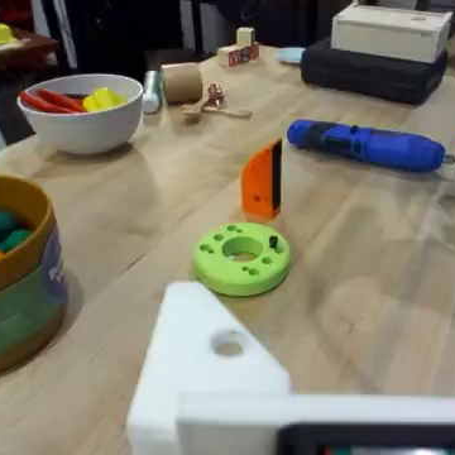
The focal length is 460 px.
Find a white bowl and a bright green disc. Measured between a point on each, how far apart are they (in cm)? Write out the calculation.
White bowl: at (89, 133), depth ≈ 55.9 cm
Bright green disc: at (243, 250), depth ≈ 44.4 cm
Difference across the image ≈ 24.1 cm
Depth difference = 55.9 - 44.4 = 11.5 cm
Distance = sqrt(difference across the image^2 + depth difference^2) = sqrt(24.1^2 + 11.5^2) = 26.7 cm
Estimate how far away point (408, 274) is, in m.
0.429
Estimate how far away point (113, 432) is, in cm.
29.9
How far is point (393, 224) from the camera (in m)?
0.495
